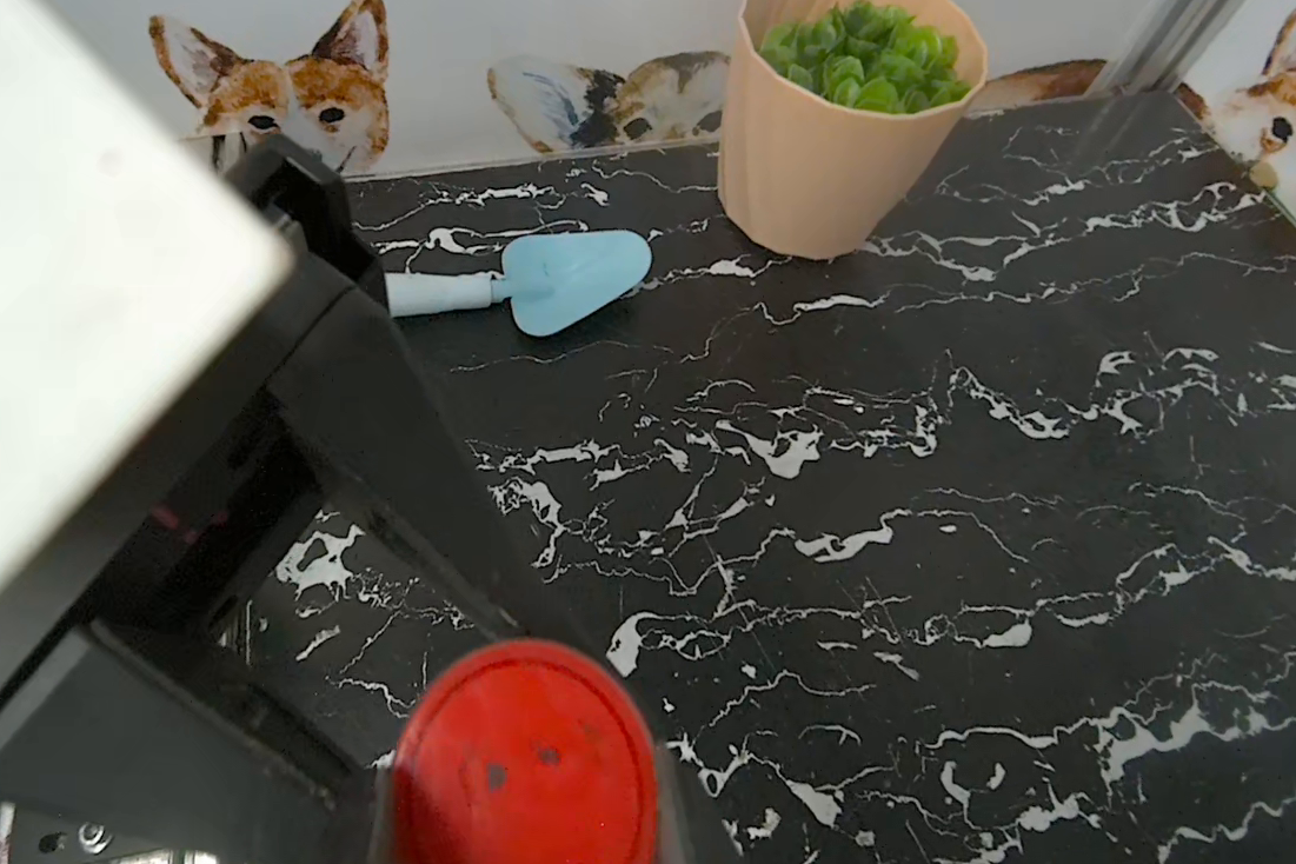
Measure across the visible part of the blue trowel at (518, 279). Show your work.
True size: about 5.9 cm
Endpoints: (516, 238), (522, 332)
Apparent size = sqrt((522 - 516)^2 + (332 - 238)^2) = 94 px
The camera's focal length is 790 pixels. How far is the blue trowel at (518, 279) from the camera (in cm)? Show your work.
Distance = focal length * true size / apparent size = 790 * 5.9 / 94 = 49.6 cm
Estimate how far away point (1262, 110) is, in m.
0.574
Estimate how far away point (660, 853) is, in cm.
9.1
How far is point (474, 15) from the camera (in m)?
0.514
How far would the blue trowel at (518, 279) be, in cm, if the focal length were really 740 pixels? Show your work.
Distance = focal length * true size / apparent size = 740 * 5.9 / 94 = 46.4 cm
